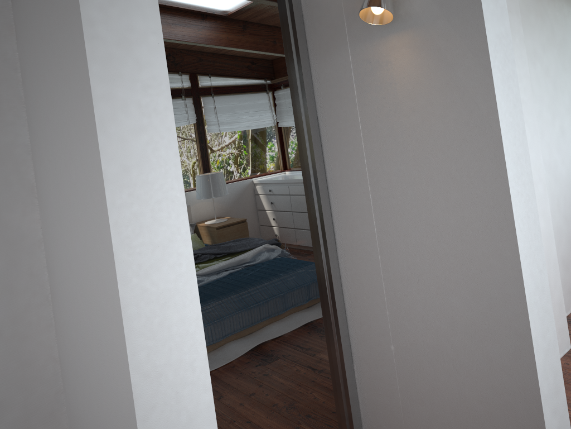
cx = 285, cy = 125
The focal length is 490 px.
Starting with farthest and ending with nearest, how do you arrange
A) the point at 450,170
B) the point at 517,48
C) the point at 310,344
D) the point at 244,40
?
the point at 244,40
the point at 310,344
the point at 517,48
the point at 450,170

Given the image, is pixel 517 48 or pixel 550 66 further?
pixel 550 66

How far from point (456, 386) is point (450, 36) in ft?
3.85

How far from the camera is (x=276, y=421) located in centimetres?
249

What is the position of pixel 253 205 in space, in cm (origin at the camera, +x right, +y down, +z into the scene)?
(-43, 109, 664)

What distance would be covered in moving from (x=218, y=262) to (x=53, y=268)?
11.0 ft

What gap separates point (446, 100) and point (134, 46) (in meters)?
1.03

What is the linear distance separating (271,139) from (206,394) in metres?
6.16

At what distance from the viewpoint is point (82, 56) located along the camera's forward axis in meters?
0.91

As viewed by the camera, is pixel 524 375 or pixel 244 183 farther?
pixel 244 183

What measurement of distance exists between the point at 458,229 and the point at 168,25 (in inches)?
151

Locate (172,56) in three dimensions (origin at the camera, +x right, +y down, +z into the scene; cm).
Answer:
(-146, -90, 629)

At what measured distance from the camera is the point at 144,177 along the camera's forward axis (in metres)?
0.93

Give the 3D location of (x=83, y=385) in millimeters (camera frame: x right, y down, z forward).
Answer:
(-473, 606, 1138)

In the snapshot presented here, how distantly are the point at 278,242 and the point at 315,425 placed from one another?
242 cm

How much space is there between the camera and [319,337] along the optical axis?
341 centimetres

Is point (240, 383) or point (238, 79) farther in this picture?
point (238, 79)

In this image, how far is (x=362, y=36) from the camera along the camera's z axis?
5.96ft

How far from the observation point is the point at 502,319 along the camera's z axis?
150 centimetres

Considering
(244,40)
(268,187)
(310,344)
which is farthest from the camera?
(268,187)

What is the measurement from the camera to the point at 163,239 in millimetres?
945

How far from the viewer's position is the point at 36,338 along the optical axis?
4.18 feet

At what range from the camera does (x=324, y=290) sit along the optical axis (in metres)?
2.04
